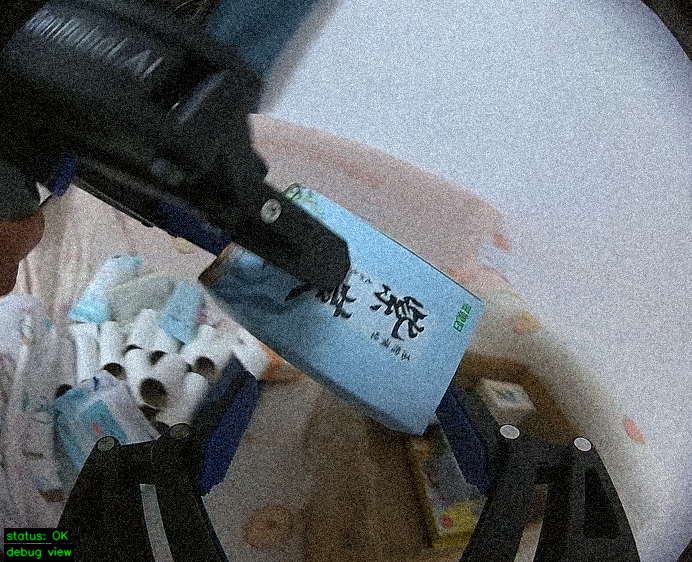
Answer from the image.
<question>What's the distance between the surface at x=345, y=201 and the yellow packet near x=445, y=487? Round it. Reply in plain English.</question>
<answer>The distance from the surface at x=345, y=201 to the yellow packet near x=445, y=487 is 52cm.</answer>
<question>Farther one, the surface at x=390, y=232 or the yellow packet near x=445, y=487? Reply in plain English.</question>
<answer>Seen from the camera, of the surface at x=390, y=232 and the yellow packet near x=445, y=487 the further one is the surface at x=390, y=232.</answer>
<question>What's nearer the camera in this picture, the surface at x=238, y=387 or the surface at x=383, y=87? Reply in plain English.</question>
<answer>Between the surface at x=383, y=87 and the surface at x=238, y=387, the nearer to the camera turns out to be the surface at x=238, y=387.</answer>
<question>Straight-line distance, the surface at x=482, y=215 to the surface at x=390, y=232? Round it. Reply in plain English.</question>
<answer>In the real scene, the surface at x=482, y=215 and the surface at x=390, y=232 are separated by 24cm, point to point.</answer>
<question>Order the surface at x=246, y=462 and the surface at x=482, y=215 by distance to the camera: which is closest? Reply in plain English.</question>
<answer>Between the surface at x=246, y=462 and the surface at x=482, y=215, the one that comes first in depth is the surface at x=246, y=462.</answer>
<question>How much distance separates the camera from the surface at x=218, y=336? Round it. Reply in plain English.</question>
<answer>The camera sees the surface at x=218, y=336 at a depth of 42cm.</answer>
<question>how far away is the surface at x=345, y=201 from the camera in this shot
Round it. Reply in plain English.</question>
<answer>The picture puts the surface at x=345, y=201 at a depth of 55cm.</answer>
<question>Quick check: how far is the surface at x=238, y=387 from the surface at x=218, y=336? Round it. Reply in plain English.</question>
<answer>The surface at x=238, y=387 and the surface at x=218, y=336 sit about 38cm from each other.</answer>
